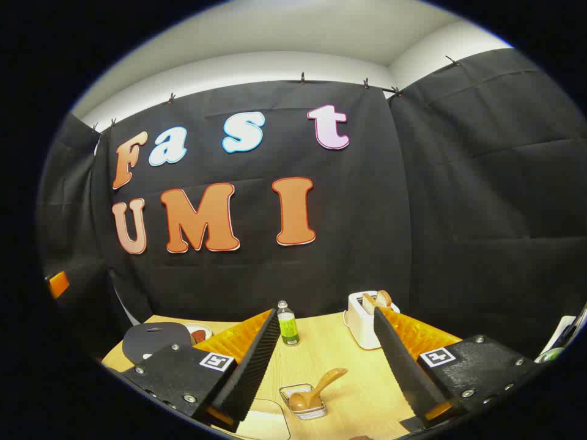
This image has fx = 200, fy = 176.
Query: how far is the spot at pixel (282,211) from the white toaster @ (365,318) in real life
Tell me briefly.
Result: It comes to 55.6cm.
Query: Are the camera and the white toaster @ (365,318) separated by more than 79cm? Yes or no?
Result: no
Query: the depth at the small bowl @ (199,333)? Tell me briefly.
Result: Looks like 63.2cm.
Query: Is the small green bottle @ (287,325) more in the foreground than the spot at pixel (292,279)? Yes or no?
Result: yes
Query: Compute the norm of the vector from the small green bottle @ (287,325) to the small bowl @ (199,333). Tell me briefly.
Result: The distance is about 43.3cm.
